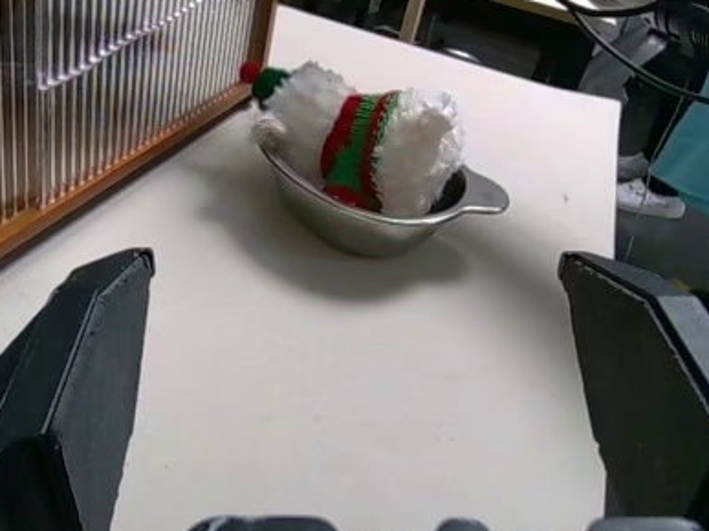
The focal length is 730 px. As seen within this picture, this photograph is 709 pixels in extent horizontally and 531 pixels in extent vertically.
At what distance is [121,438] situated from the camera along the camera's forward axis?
8.9cm

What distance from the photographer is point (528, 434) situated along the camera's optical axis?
0.30m

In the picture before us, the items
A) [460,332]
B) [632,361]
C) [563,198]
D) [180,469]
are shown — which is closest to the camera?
[632,361]

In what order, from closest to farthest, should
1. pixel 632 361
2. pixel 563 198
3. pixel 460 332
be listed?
pixel 632 361 → pixel 460 332 → pixel 563 198

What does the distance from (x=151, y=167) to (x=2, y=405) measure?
0.36 m

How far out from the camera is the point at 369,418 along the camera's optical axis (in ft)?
0.94

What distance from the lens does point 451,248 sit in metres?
0.41

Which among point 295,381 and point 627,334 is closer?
point 627,334

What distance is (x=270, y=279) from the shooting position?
1.140 feet

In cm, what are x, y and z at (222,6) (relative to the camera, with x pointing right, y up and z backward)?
(-8.2, 16.1, -43.5)

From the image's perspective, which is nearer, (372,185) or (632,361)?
(632,361)

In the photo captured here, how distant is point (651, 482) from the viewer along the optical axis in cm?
8.5

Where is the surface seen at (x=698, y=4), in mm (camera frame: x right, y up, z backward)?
(187, 142, -394)

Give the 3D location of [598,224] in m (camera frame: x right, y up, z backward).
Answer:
(0.154, 0.027, -0.466)

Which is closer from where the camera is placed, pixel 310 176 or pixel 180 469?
pixel 180 469

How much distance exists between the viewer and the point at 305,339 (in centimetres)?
31.7

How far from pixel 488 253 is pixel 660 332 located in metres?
0.33

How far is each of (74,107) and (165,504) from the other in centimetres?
20.3

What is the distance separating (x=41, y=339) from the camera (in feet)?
0.25

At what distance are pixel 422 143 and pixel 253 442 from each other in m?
0.19

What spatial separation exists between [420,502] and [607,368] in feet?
0.56

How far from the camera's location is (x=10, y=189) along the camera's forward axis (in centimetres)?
31.5

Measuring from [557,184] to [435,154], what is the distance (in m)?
0.16
